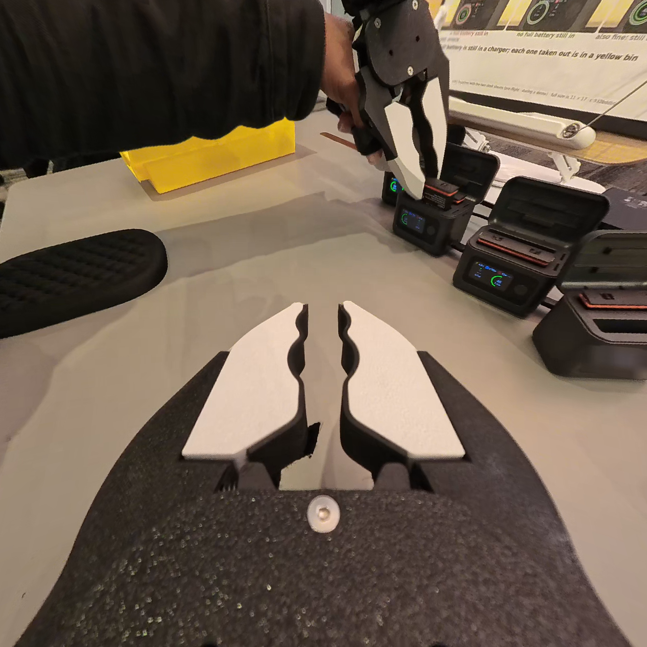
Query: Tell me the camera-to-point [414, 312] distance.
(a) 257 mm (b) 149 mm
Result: a
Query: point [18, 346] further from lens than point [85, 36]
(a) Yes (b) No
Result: a
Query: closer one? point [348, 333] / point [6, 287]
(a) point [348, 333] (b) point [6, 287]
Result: a
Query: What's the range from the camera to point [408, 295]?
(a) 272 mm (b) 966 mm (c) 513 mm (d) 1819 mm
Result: a
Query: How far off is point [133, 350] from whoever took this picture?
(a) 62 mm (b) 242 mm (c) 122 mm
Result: b
